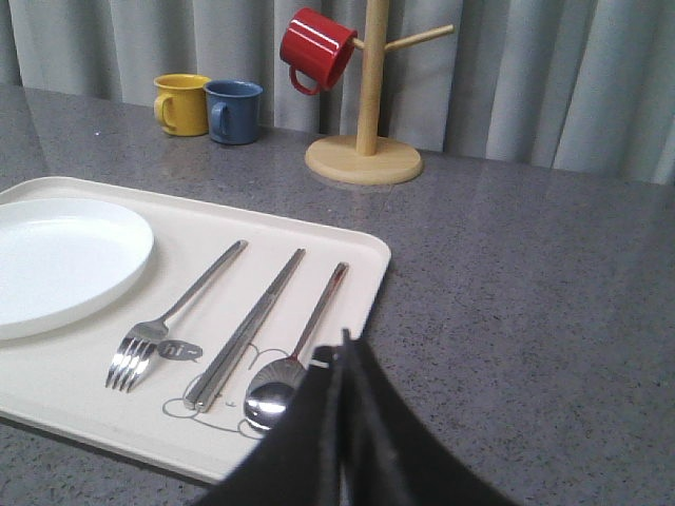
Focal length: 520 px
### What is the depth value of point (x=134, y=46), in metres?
Point (x=134, y=46) sits about 0.783 m away.

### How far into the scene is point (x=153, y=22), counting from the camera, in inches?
29.9 in.

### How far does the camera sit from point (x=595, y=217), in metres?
Depth: 0.565 m.

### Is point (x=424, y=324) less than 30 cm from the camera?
no

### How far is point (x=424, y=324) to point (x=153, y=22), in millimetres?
I get 625 mm.

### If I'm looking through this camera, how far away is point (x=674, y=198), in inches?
That's 24.4 in.

